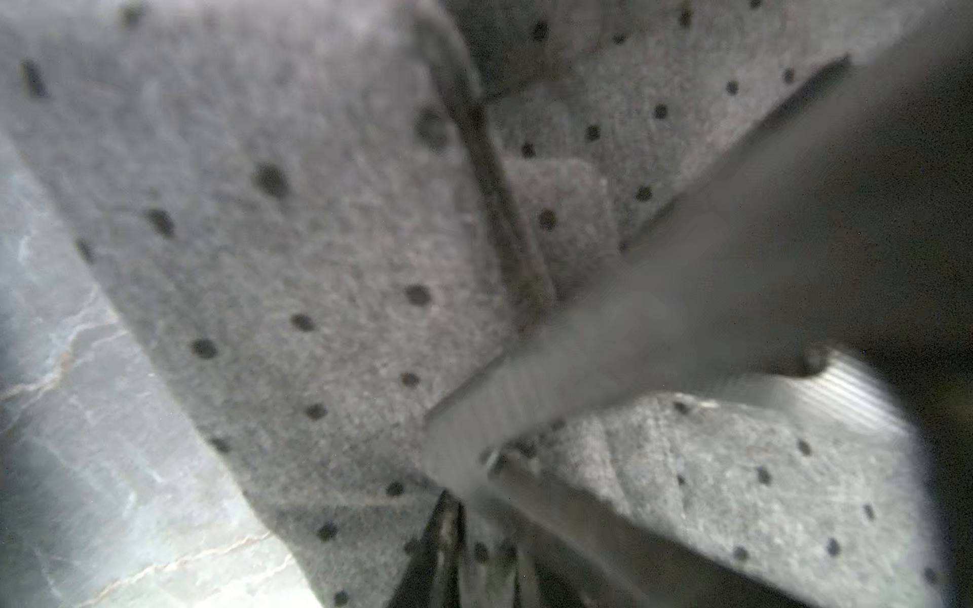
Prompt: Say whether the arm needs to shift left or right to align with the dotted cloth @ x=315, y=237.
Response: The dotted cloth @ x=315, y=237? left.

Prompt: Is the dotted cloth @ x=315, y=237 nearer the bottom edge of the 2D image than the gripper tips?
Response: No.

